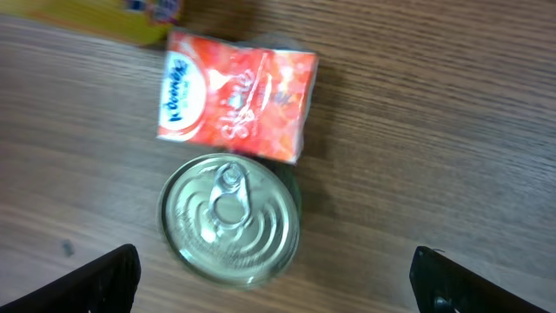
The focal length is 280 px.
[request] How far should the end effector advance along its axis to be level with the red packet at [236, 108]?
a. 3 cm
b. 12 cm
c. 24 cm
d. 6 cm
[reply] d.
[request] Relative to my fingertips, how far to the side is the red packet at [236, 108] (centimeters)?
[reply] Left: 2 cm
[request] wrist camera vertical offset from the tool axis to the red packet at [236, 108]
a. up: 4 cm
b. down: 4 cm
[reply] a.
